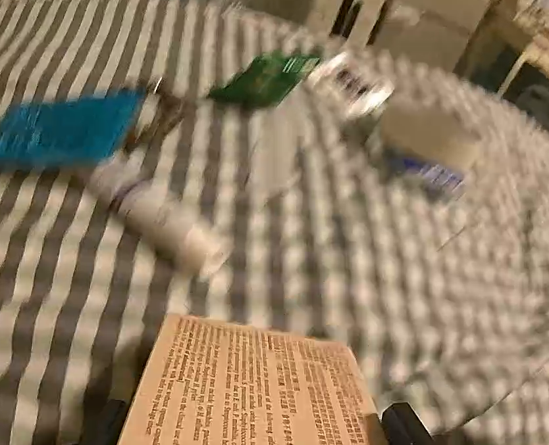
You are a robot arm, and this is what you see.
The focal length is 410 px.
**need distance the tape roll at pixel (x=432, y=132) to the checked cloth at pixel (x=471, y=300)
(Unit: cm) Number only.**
12.8

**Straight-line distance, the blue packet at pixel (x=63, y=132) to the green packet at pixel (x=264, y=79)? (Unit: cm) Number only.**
14.7

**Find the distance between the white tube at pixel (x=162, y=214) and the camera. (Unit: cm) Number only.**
21.5

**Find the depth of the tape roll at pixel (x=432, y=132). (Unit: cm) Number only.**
29.0

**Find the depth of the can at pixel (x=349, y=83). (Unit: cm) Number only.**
37.5

